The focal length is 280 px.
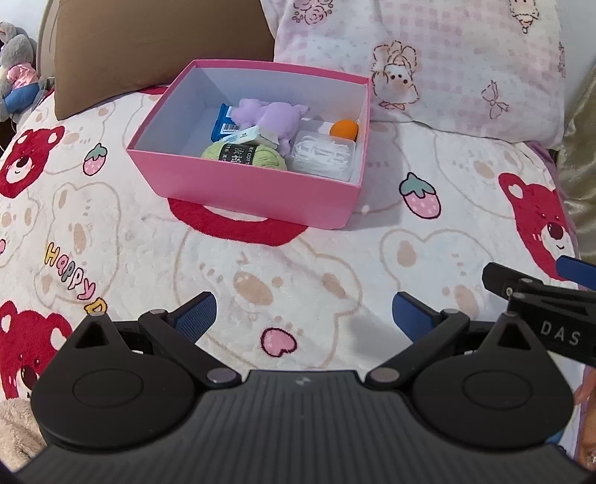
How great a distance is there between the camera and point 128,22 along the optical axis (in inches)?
14.33

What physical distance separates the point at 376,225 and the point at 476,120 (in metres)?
0.311

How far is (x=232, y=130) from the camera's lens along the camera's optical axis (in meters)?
0.403

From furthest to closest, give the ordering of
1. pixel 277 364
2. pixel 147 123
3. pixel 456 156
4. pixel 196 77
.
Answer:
pixel 456 156 > pixel 196 77 > pixel 147 123 > pixel 277 364

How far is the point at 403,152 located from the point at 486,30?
30.4cm

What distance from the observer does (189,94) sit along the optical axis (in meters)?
0.387

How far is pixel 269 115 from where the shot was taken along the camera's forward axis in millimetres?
377

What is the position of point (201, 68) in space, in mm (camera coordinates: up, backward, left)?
(263, -379, 161)

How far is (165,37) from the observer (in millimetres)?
401

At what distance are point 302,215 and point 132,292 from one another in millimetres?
245

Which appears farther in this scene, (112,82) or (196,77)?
(112,82)

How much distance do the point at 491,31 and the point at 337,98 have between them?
33.7 centimetres

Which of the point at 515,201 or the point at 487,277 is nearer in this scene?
the point at 487,277

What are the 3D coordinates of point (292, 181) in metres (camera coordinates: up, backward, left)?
(0.049, -0.283, 0.009)

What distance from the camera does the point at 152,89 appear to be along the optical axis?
488 mm

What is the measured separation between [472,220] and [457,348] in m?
0.365

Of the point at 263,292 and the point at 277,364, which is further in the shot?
the point at 263,292

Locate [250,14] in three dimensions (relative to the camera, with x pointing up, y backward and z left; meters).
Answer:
(0.388, -0.385, 0.091)

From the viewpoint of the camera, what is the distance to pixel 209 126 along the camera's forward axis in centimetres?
44.0

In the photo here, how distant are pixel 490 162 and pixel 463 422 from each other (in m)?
0.529

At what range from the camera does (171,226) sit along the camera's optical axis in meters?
0.352

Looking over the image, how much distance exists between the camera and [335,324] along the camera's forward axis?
30.3 cm

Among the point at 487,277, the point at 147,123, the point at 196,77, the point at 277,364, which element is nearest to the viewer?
the point at 487,277
